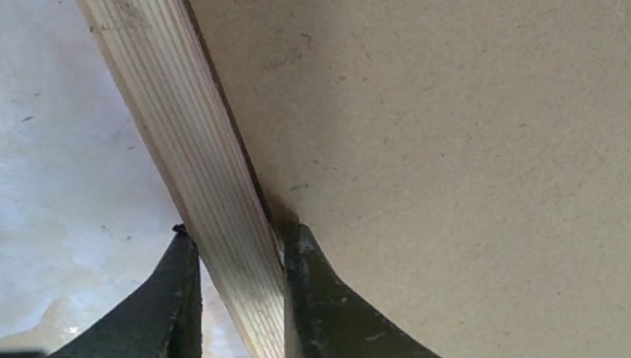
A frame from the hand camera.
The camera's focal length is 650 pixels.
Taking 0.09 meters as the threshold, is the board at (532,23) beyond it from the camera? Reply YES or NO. YES
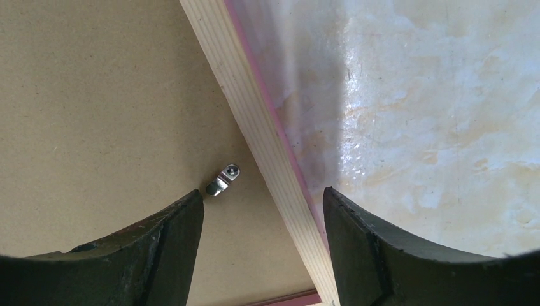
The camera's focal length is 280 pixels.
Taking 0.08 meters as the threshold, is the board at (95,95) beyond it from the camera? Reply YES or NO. YES
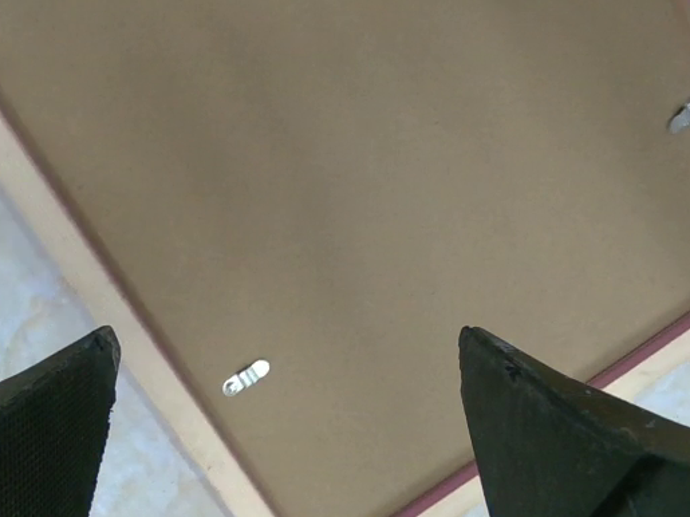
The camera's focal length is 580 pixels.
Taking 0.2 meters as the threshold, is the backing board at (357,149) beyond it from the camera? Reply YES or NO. YES
